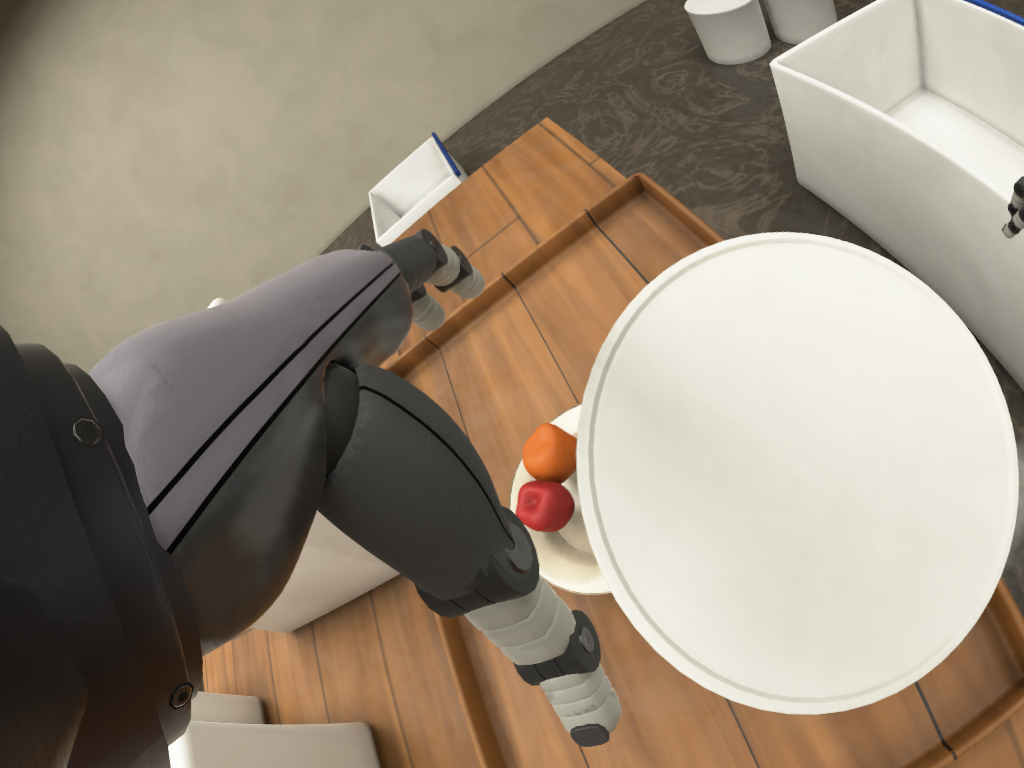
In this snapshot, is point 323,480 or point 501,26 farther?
point 501,26

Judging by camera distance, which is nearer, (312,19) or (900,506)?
(900,506)

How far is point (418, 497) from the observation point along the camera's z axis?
77 millimetres

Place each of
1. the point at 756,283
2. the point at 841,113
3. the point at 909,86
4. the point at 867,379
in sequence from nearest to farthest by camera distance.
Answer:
the point at 867,379, the point at 756,283, the point at 841,113, the point at 909,86

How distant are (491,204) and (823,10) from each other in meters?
2.126

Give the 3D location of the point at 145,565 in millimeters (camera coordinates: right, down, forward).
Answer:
(-36, 18, 35)

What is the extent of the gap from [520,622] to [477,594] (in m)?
0.014

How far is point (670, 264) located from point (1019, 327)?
101.1cm

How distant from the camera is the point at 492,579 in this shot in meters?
0.088

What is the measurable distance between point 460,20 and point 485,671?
127.14 inches

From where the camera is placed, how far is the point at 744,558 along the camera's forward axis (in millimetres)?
161

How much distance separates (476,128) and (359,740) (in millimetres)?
3146

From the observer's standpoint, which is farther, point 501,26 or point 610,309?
point 501,26

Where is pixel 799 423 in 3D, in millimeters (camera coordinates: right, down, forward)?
(120, 17, 176)

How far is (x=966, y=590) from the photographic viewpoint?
0.125 metres

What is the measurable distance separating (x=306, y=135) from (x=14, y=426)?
331.7cm

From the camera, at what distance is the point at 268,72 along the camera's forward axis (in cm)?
223.2

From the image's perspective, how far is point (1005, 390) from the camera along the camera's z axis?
74.6 cm

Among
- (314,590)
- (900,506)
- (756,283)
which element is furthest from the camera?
(314,590)

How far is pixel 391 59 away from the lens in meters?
2.448

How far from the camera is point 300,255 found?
324.0 centimetres

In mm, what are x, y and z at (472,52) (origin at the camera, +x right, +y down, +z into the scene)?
(-253, -2121, 2565)

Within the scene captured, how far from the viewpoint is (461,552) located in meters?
0.084
